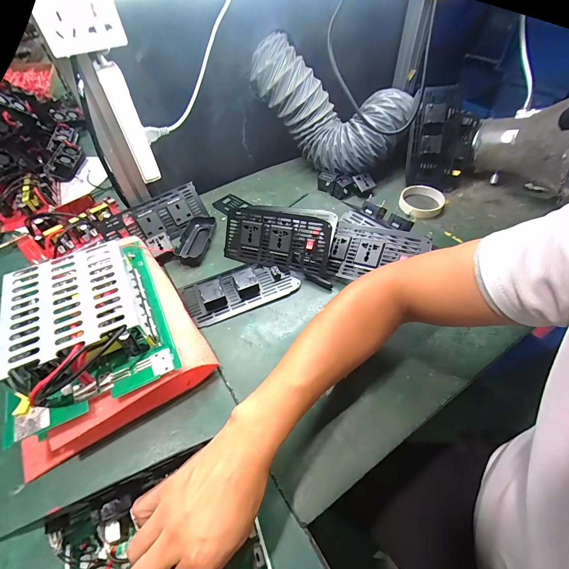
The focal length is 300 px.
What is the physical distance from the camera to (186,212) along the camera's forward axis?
593 millimetres

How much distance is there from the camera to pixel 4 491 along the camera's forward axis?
0.331 meters

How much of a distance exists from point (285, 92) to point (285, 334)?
46.2cm

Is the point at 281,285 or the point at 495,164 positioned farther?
the point at 495,164

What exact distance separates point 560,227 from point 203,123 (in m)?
0.605

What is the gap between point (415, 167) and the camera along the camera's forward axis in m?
0.661

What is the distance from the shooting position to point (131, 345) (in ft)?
1.194

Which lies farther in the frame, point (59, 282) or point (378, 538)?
point (378, 538)

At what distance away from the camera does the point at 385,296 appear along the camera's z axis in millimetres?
323

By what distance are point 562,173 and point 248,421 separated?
628mm

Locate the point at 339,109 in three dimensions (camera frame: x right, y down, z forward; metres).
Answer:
(0.118, -0.374, 0.648)

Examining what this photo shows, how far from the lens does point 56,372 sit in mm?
325

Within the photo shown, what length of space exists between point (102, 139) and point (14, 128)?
38.7cm

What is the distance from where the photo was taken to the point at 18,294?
14.48 inches

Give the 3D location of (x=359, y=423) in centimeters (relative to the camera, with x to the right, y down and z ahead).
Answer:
(9.0, 16.8, 36.6)

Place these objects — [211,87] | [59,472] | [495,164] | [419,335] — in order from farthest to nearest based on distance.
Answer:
[495,164] > [211,87] > [419,335] > [59,472]

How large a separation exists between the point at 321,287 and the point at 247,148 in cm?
39.3

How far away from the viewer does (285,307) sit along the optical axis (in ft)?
1.564

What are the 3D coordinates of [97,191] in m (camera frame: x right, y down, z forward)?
(-0.439, -0.218, 0.711)

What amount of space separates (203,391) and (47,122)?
0.904 meters

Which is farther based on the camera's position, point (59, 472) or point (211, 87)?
point (211, 87)

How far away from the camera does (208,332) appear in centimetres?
44.8

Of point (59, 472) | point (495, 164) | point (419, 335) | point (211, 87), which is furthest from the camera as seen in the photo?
point (495, 164)
